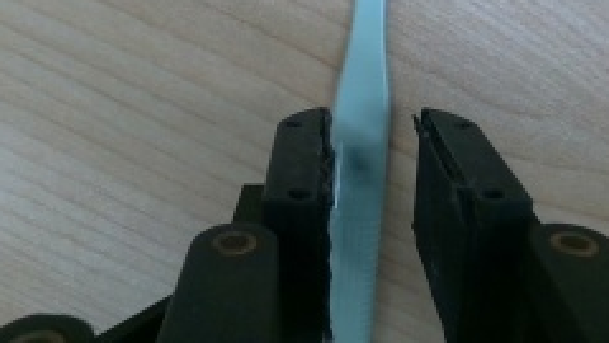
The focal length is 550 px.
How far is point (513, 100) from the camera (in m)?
0.12
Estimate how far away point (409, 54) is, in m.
0.12
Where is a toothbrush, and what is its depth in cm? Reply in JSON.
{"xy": [356, 260], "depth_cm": 12.2}
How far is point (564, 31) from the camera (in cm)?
12.1
